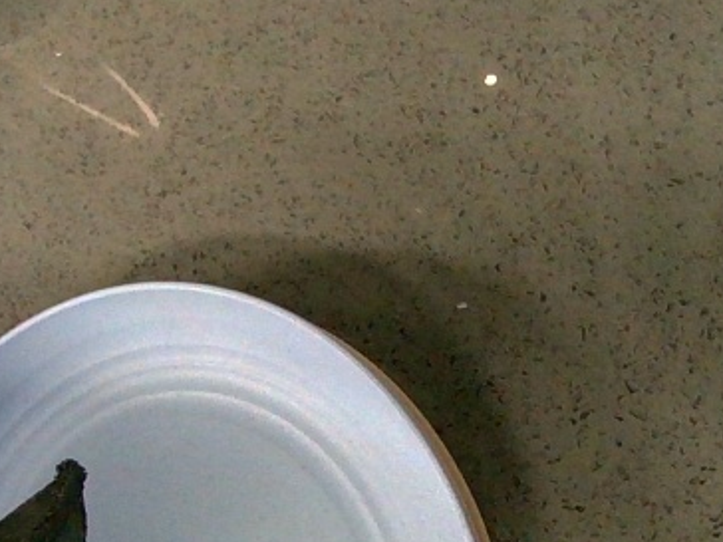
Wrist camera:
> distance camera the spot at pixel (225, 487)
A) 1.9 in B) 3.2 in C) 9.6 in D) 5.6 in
C
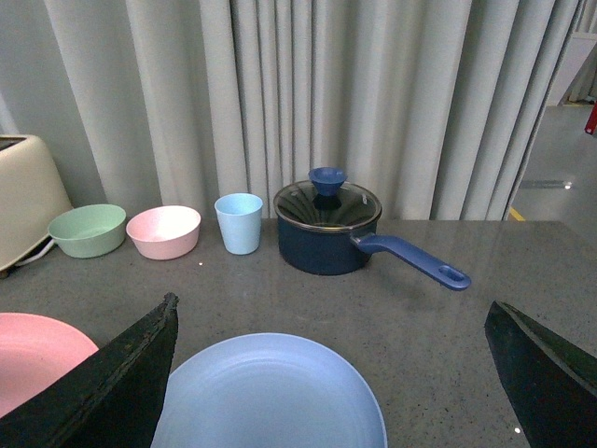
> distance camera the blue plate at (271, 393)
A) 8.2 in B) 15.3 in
B
